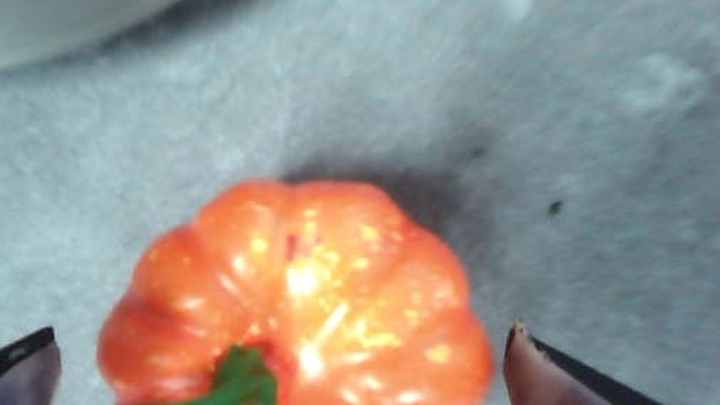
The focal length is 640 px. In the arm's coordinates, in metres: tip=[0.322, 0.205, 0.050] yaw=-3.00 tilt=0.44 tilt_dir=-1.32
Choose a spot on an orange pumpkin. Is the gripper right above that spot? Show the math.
Orange pumpkin: at (294, 354)
Spot straight below the gripper: (284, 344)
Gap right in the image ~ 0.002 m
Gap up in the image ~ 0.000 m
Image right, in the arm's axes = (cos(yaw), sin(yaw)) = (cos(-3.00), sin(-3.00)) = (-0.990, -0.141)
Image up, in the arm's axes = (-sin(yaw), cos(yaw)) = (0.141, -0.990)
Move = gap right * image right + gap up * image up = 0.002 * (-0.990, -0.141) + 0.000 * (0.141, -0.990) = (-0.002, 0.000) m
Target = tip + move = (0.322, 0.205) + (-0.002, 0.000) = (0.320, 0.205) m
Distance to move = sqrt((-0.002)**2 + 0.000**2) = 0.002 m
Lined up (within 0.02 m)? 0.002 < 0.02, so yes
